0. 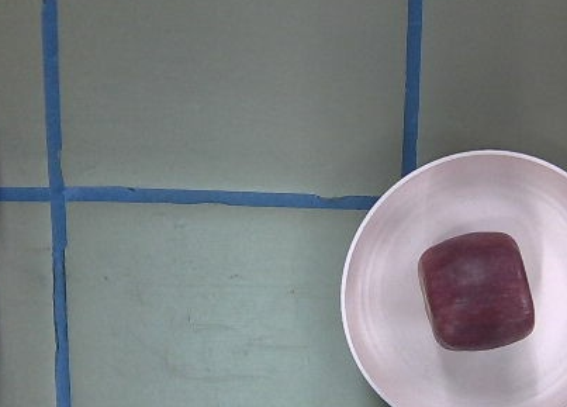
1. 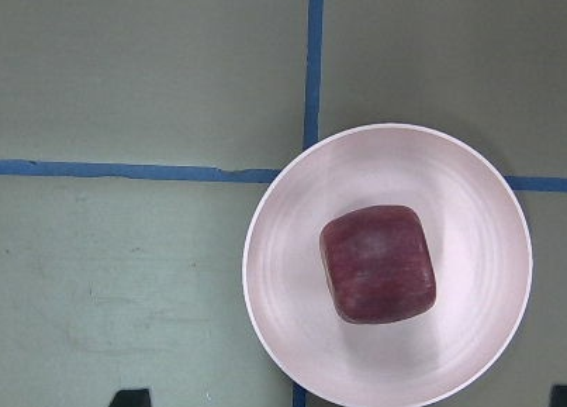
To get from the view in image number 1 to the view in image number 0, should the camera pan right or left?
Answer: left
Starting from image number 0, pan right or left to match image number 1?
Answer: right
